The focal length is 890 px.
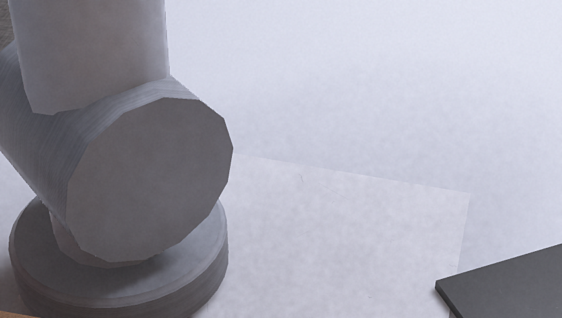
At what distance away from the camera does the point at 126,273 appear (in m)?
0.523

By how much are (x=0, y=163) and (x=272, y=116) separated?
8.36 inches

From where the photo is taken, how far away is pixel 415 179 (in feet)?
2.132

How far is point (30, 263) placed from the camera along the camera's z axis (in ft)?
1.738

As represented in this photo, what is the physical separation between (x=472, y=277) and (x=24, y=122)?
0.287 metres

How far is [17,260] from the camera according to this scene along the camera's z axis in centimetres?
53.3

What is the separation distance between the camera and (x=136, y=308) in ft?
1.674

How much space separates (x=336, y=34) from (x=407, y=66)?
82 mm

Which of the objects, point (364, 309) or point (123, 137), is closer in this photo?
point (123, 137)

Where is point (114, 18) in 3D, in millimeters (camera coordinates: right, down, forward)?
(-81, -69, 433)

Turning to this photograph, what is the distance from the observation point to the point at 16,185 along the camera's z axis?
0.645m

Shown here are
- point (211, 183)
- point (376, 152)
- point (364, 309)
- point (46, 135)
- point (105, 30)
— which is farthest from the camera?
point (376, 152)

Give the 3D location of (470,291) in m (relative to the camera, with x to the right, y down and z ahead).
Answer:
(0.117, 0.082, 0.550)

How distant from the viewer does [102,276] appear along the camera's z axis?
1.709ft

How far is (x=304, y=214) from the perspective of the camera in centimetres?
61.9

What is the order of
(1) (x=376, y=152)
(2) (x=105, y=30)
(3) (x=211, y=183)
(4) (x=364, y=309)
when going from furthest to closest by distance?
(1) (x=376, y=152) > (4) (x=364, y=309) > (3) (x=211, y=183) > (2) (x=105, y=30)

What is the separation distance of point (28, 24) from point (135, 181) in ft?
0.320

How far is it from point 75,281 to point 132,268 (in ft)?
0.110

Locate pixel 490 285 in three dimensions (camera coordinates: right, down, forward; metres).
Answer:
(0.130, 0.079, 0.554)

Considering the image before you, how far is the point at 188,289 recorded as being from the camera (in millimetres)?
525

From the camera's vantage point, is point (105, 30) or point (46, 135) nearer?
point (105, 30)

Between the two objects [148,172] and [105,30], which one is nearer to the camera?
[105,30]

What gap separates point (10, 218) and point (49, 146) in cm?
17.5
